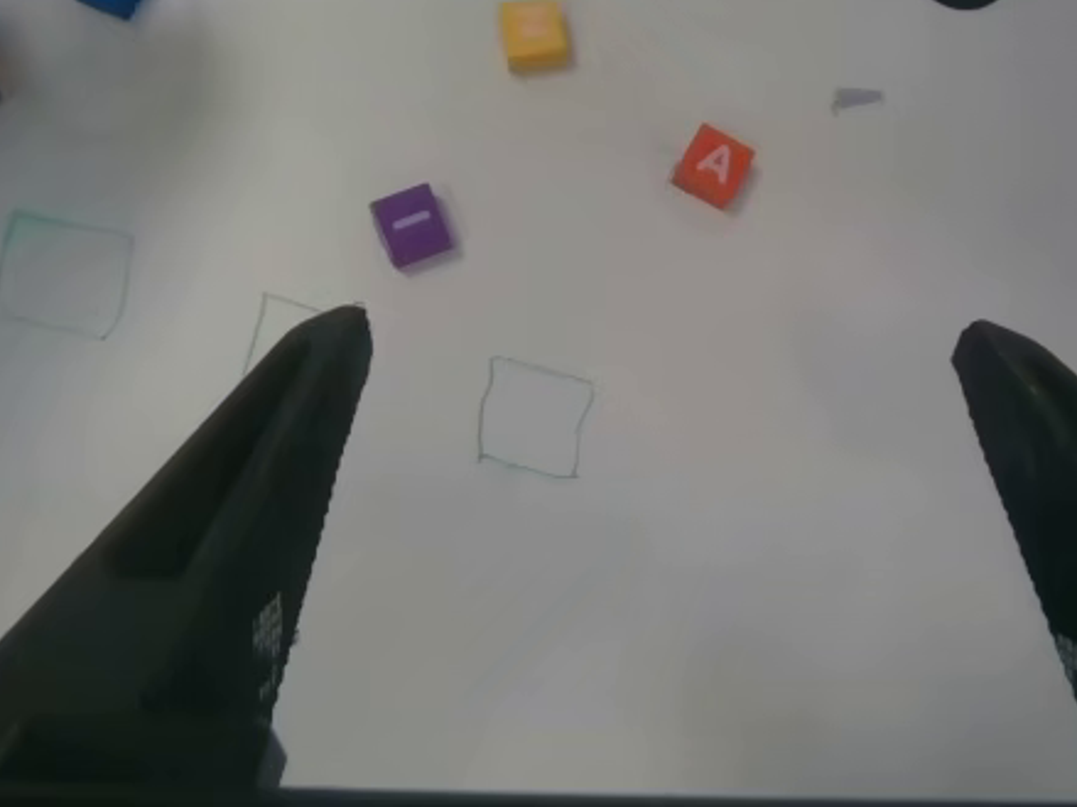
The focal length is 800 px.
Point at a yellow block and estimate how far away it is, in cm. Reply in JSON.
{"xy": [533, 20], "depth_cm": 38.6}
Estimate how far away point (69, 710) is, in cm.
6.7
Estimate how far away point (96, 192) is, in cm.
37.3
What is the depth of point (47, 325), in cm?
36.3
